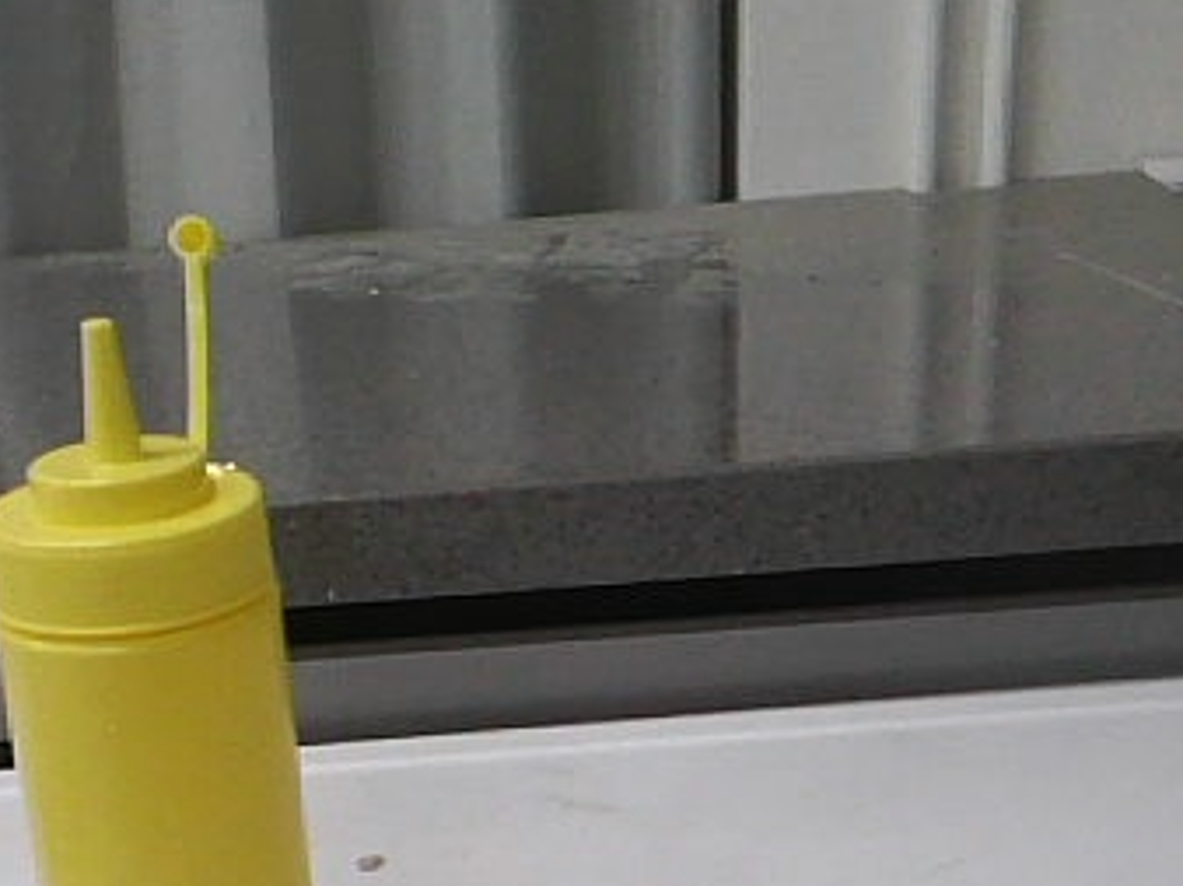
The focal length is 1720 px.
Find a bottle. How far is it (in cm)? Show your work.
Location: (131, 555)
Endpoints: (13, 738), (289, 692)
Span in the image = sqrt((289 - 13)^2 + (738 - 692)^2) = 280 px
True span: about 5.9 cm
Depth = focal length * true span / span in the image = 1720 * 5.9 / 280 = 36.2 cm
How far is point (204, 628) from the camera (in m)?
0.345
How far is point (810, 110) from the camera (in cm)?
110.6
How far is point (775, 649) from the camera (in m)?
0.623
